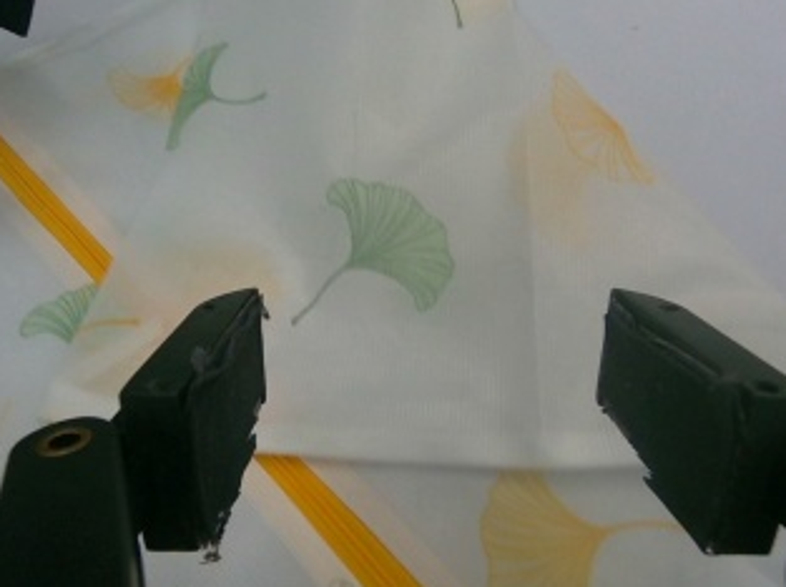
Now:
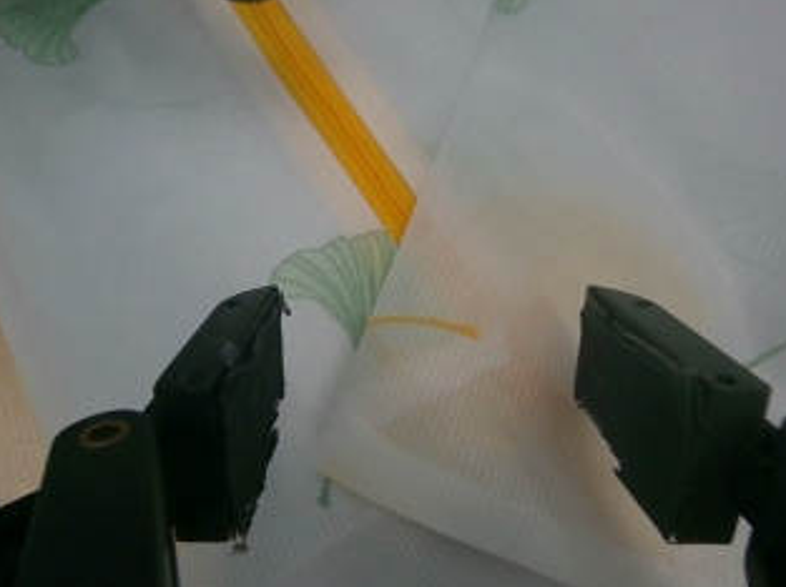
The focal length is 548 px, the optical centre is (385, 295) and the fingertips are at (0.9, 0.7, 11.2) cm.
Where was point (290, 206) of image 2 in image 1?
[33, 281]
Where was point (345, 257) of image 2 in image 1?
[68, 302]
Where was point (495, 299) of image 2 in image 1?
[155, 302]
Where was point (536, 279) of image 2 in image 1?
[181, 286]
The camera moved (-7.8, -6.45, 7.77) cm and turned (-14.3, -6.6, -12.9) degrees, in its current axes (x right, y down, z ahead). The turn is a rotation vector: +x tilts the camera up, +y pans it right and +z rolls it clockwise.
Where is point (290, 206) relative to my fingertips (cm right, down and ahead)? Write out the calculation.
Match in image 1: (33, 281)
Lens distortion: small
Corrected for the turn = (33, 281) rotated by (14.3, 6.6, 12.9) degrees = (127, 75)
Disparity in x = 127 − 290 = -163 px
Pixels from centre = 127 − 385 = -258 px
Depth = (focal length × move right − pixels from centre × move ahead) / disparity = (548 × (-7.8) − (-258) × 7.77) / (-163) = (-4274.4 − (-2004.66)) / (-163) = -2269.74 / (-163) = 13.9 cm
Right of the camera = (x − centre x) × depth / focal length = (290 − 385) × 13.9 / 548 = -2.4 cm
Down from the camera = (y − centre y) × depth / focal length = (206 − 295) × 13.9 / 548 = -2.3 cm
Offset = (right, down, depth) − fingertips = (-2.4, -2.3, 13.9) − (0.9, 0.7, 11.2) = (-3.3, -3.0, 2.7) cm
Between the fingers? no
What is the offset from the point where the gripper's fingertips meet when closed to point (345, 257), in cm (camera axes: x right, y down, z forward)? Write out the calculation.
Match in image 1: (68, 302)
Lens distortion: small
Corrected for the turn = (68, 302) rotated by (14.3, 6.6, 12.9) degrees = (157, 103)
Disparity in x = 157 − 345 = -188 px
Pixels from centre = 157 − 385 = -228 px
Depth = (focal length × move right − pixels from centre × move ahead) / disparity = (548 × (-7.8) − (-228) × 7.77) / (-188) = (-4274.4 − (-1771.56)) / (-188) = -2502.84 / (-188) = 13.3 cm
Right of the camera = (x − centre x) × depth / focal length = (345 − 385) × 13.3 / 548 = -1.0 cm
Down from the camera = (y − centre y) × depth / focal length = (257 − 295) × 13.3 / 548 = -0.9 cm
Offset = (right, down, depth) − fingertips = (-1.0, -0.9, 13.3) − (0.9, 0.7, 11.2) = (-1.9, -1.6, 2.1) cm
Between the fingers? no
